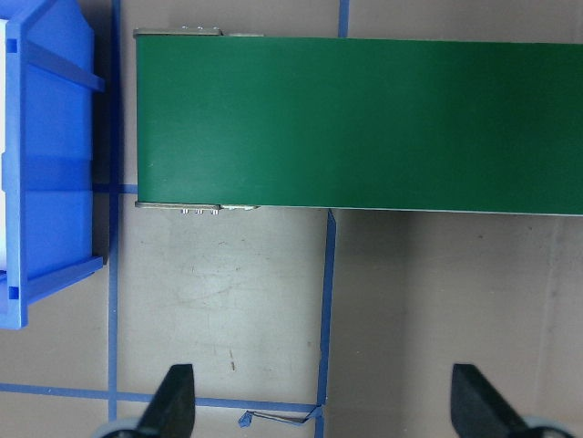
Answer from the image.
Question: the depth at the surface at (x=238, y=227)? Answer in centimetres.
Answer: about 46.4 cm

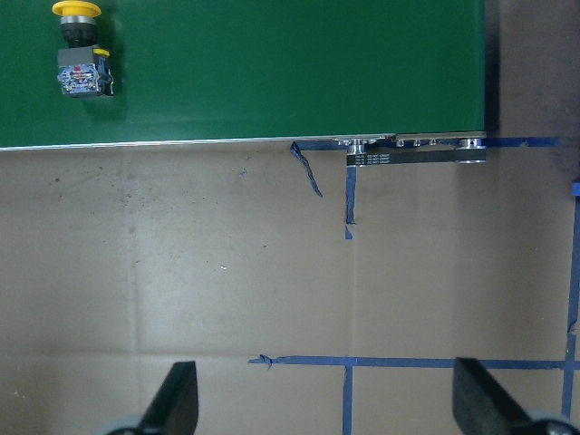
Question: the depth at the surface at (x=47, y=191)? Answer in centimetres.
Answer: about 47.8 cm

